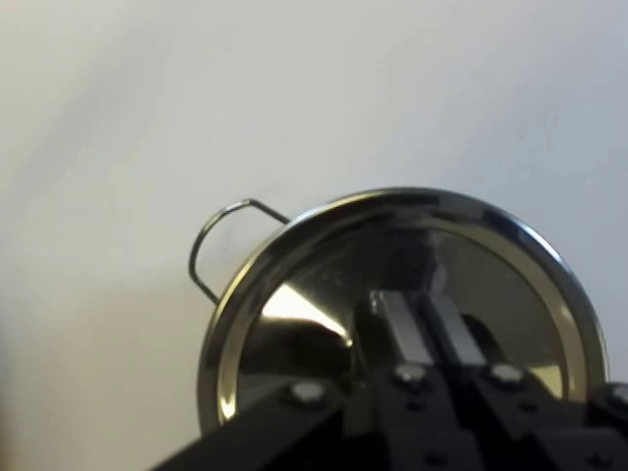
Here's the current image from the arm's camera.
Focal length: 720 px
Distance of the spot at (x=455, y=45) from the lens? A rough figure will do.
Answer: approx. 28 centimetres
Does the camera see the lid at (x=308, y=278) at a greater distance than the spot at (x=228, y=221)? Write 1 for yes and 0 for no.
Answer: 0
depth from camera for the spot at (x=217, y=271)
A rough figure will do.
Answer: approx. 28 centimetres
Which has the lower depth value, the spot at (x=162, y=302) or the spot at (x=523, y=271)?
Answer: the spot at (x=523, y=271)
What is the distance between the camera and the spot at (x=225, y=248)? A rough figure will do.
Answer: approx. 28 centimetres
